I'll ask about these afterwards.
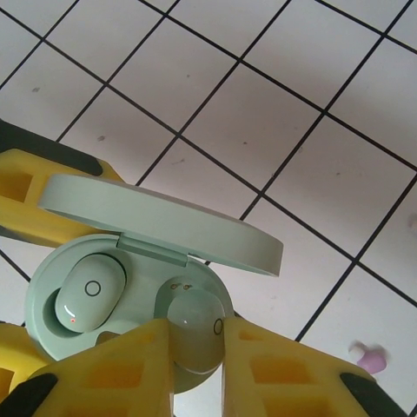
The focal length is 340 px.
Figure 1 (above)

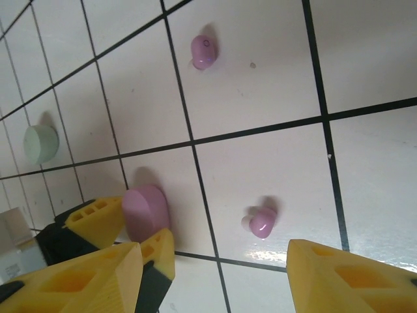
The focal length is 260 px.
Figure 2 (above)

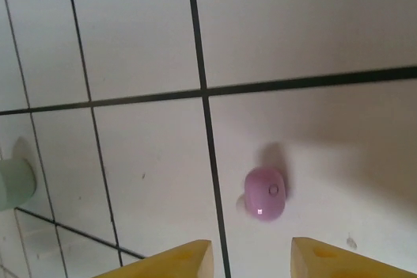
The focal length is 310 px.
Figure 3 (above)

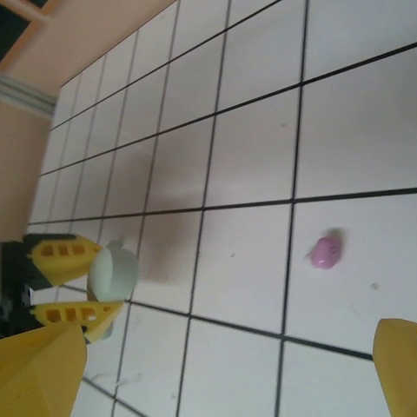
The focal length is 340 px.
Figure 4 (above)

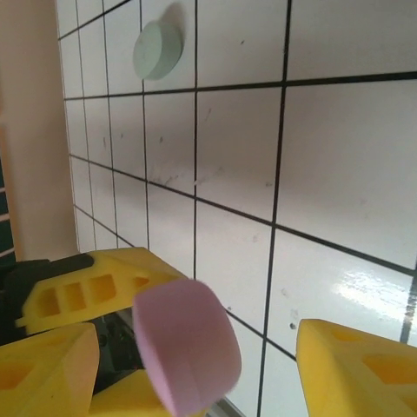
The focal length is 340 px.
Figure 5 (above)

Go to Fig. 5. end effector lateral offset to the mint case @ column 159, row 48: left 3 centimeters
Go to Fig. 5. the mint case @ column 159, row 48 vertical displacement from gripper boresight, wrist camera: up 7 centimeters
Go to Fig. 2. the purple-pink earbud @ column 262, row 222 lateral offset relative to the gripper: right 3 centimeters
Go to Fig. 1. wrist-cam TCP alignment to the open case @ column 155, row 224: left 1 centimeter, up 4 centimeters
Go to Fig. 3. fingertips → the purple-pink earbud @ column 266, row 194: 3 centimeters
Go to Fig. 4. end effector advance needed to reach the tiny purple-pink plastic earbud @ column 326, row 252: 12 centimeters
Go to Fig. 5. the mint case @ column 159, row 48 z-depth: 30 centimeters
